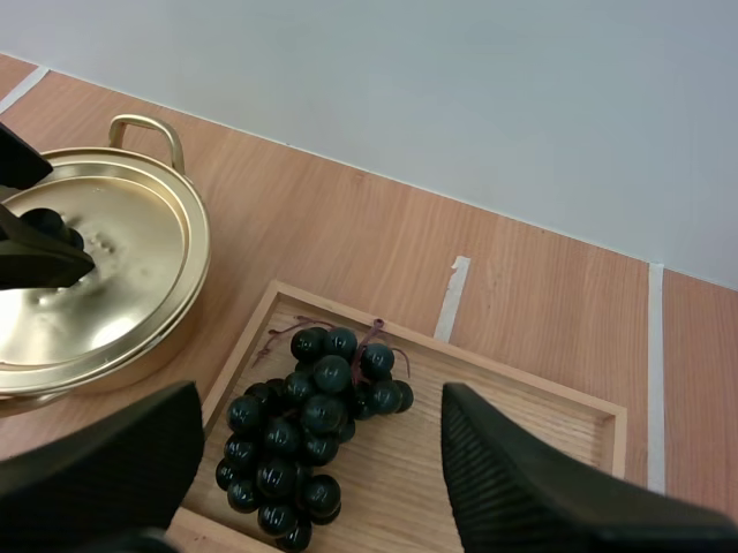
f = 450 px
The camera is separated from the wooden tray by 10.8 in.
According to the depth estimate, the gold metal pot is 11.1 in from the camera.
